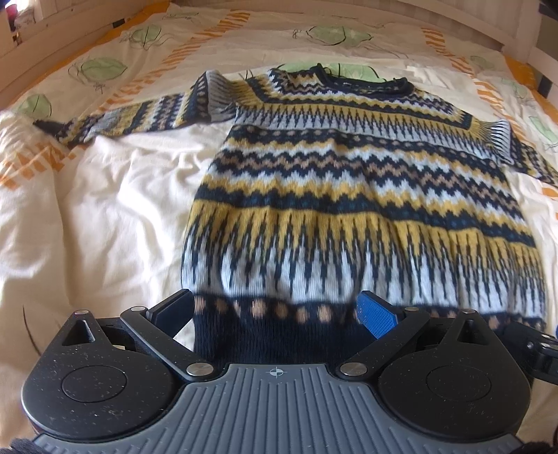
Point [325, 259]: less than 0.1 metres from camera?
[A] No
[B] Yes
[A]
Point [90, 140]: less than 0.5 metres from camera?
[A] No
[B] Yes
[B]
Point [382, 207]: less than 0.6 metres from camera?
[A] No
[B] Yes
[B]
